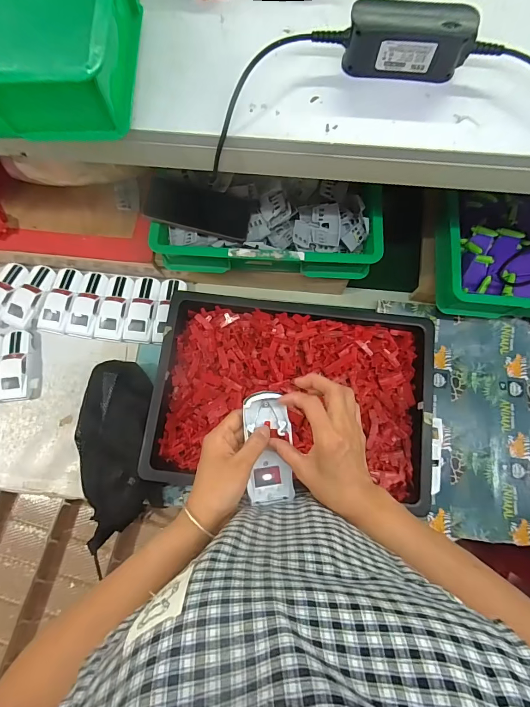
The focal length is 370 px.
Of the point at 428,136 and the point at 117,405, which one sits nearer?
the point at 428,136

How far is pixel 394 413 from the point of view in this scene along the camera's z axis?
2.013 feet

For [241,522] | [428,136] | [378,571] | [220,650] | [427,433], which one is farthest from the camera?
[427,433]

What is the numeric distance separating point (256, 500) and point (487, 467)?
0.471m

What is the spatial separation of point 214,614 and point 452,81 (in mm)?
535

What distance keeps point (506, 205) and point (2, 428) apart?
1.006 meters

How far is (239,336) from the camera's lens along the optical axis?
2.087 ft

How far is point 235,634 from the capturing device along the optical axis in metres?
0.197

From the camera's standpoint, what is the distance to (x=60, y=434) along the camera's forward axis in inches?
27.11

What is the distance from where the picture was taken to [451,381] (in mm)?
692

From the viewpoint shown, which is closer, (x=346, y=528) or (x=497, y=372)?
(x=346, y=528)

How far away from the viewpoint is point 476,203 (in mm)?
653

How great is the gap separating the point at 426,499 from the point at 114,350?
0.600 m

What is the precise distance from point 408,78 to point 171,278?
50.4 centimetres

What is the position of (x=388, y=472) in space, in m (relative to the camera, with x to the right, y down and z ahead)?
(0.197, 0.191, 0.590)

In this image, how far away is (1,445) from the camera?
2.249 ft

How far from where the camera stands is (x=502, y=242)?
626 mm

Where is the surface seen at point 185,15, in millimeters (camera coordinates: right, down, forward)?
(-92, -393, 422)

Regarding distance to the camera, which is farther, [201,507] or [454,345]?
[454,345]

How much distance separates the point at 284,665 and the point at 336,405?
240 mm

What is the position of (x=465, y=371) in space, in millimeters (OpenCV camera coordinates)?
(380, 33, 696)

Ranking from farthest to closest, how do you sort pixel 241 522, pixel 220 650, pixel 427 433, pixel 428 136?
pixel 427 433 → pixel 428 136 → pixel 241 522 → pixel 220 650

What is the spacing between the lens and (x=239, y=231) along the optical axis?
0.650 metres
